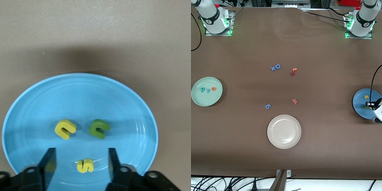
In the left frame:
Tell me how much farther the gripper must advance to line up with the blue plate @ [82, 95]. ~3 centimetres
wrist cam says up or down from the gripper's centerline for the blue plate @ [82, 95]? up
